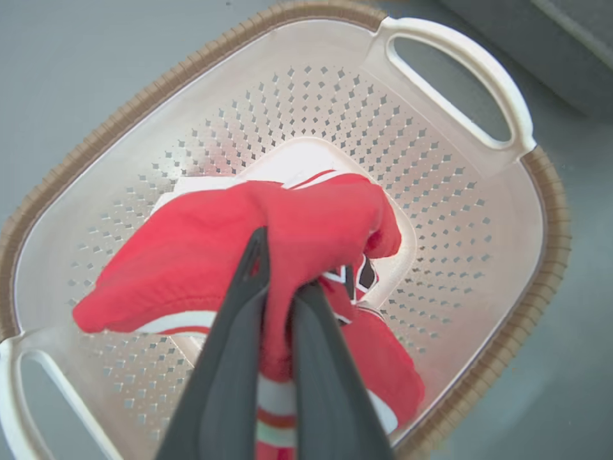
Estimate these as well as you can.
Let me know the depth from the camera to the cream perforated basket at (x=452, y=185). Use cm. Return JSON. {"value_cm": 25.3}
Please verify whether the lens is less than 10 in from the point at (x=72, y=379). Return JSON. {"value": true}
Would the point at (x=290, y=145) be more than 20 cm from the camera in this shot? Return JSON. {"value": true}
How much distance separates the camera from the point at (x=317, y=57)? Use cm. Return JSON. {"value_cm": 21.6}
